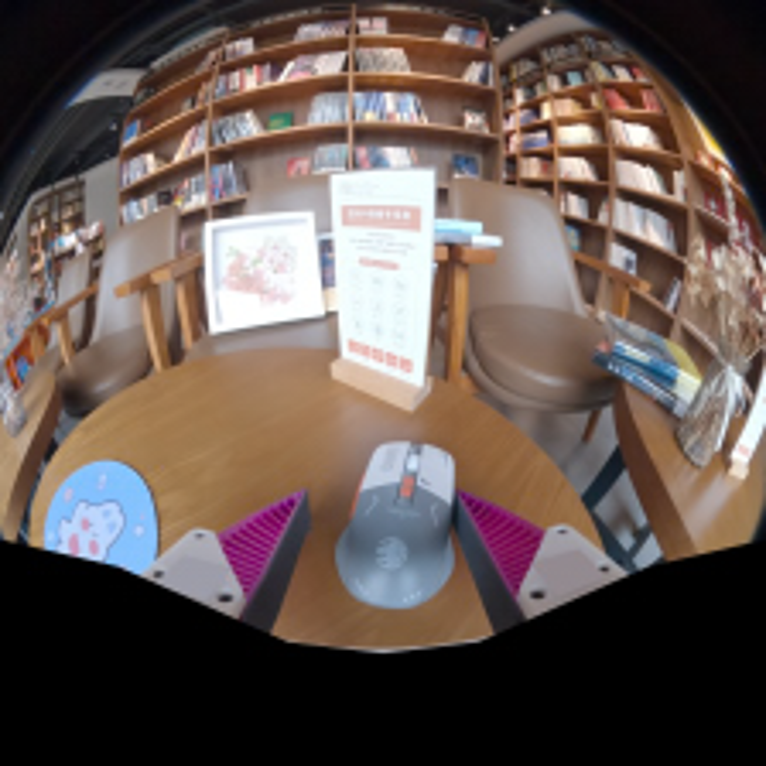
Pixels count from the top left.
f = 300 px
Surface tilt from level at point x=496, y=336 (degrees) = 2
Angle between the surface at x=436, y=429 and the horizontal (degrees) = 0
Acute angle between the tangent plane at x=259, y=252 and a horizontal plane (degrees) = 62
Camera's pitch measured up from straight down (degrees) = 54
